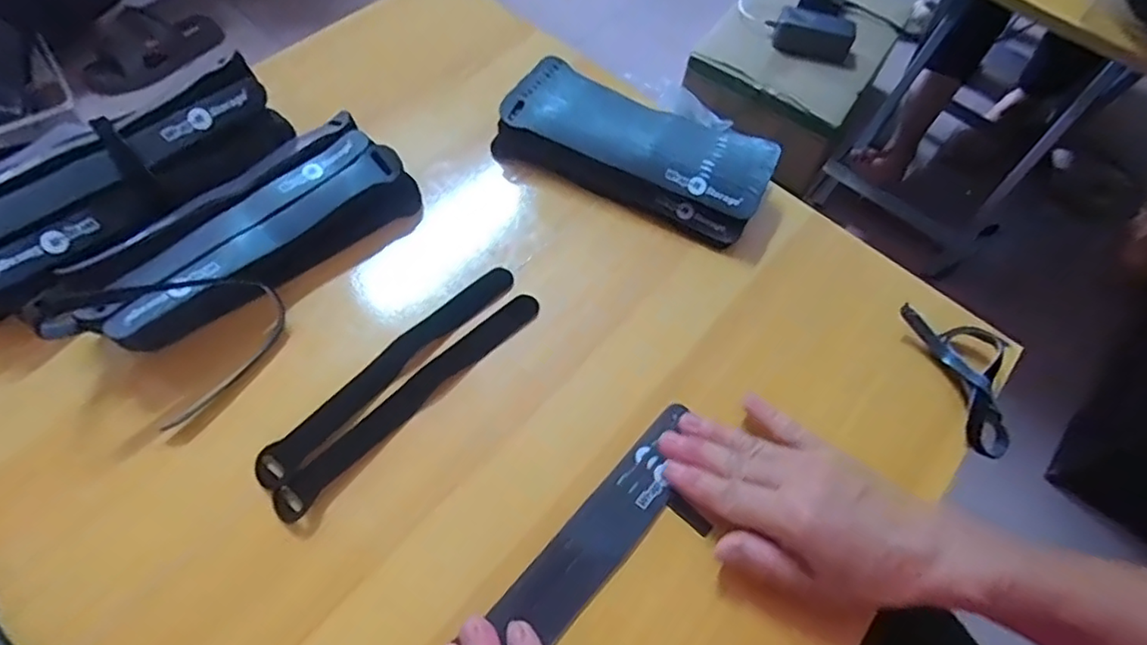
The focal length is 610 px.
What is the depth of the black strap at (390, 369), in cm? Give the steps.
Edges: (257, 479), (504, 269)
Physical size ≈ 20.6 cm
Apparent size = √((504 - 257)² + (479 - 269)²) = 324 px
Depth = focal length · physical size / apparent size = 610 · 20.6 / 324 = 38.8 cm
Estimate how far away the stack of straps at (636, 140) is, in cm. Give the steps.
Edges: (503, 97), (760, 203)
Physical size ≈ 21.4 cm
Apparent size = √((760 - 503)² + (203 - 97)²) = 278 px
Depth = focal length · physical size / apparent size = 610 · 21.4 / 278 = 47.0 cm
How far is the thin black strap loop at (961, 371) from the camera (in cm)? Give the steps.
Edges: (908, 303), (989, 458)
Physical size ≈ 11.6 cm
Apparent size = √((989 - 908)² + (458 - 303)²) = 175 px
Depth = focal length · physical size / apparent size = 610 · 11.6 / 175 = 40.4 cm
